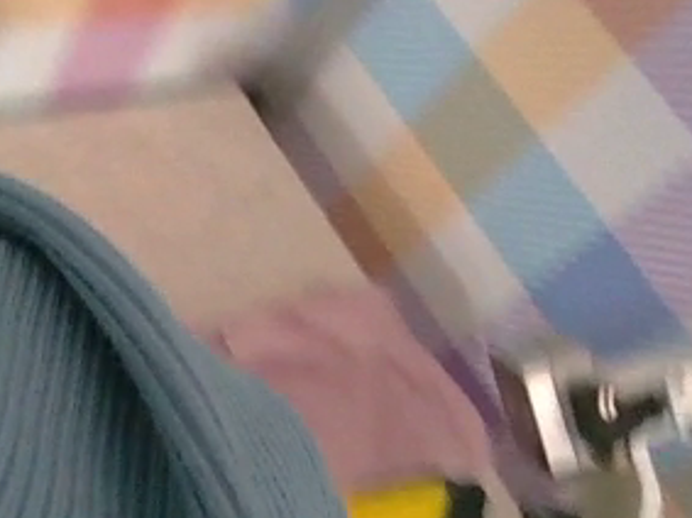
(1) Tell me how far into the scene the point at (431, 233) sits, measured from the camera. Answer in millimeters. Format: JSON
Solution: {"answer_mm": 872}
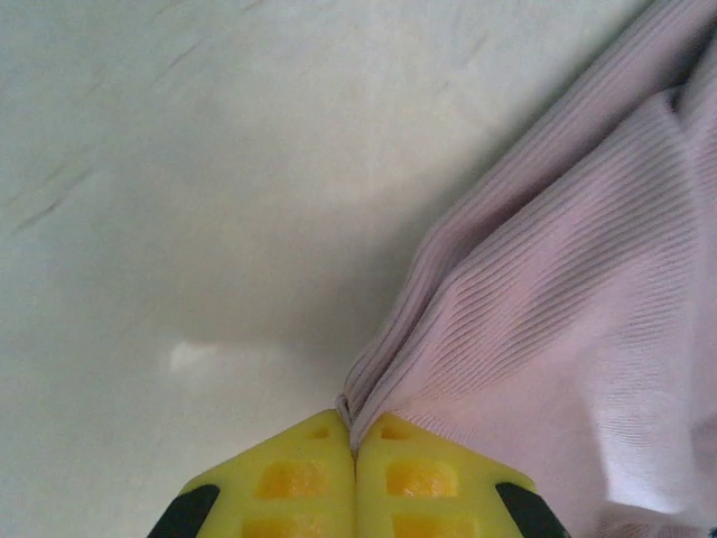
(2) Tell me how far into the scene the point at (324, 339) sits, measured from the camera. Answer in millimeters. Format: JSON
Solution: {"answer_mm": 108}
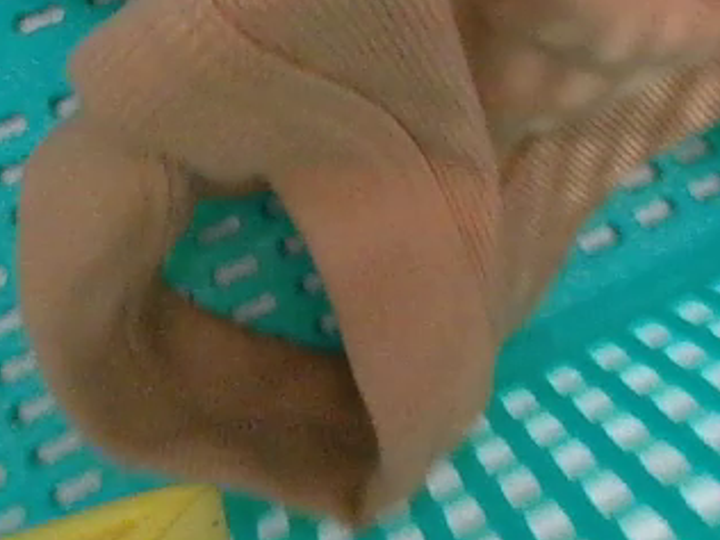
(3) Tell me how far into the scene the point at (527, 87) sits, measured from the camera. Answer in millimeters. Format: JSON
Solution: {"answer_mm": 138}
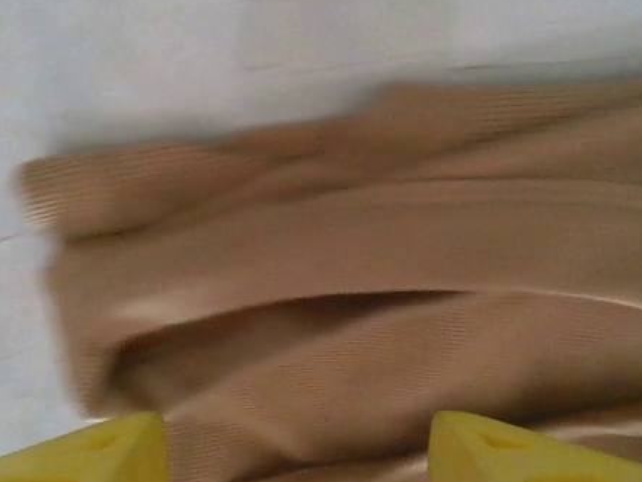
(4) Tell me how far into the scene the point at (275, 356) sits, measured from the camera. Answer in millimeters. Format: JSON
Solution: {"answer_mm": 163}
